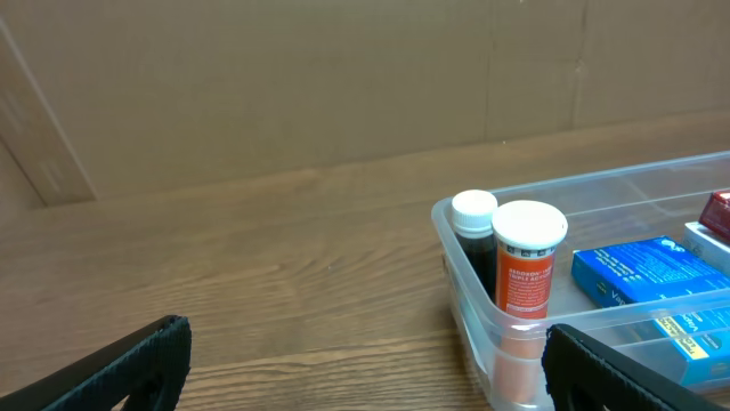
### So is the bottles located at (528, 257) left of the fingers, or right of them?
Right

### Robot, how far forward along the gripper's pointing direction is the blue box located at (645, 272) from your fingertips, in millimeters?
153 millimeters

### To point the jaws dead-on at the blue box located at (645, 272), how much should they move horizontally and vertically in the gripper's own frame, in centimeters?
20.7 centimeters right; 9.1 centimeters down

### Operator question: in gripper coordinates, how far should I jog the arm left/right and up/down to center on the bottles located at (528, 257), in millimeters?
75 millimeters right; 23 millimeters down

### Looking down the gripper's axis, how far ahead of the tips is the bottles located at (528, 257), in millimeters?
71 millimeters

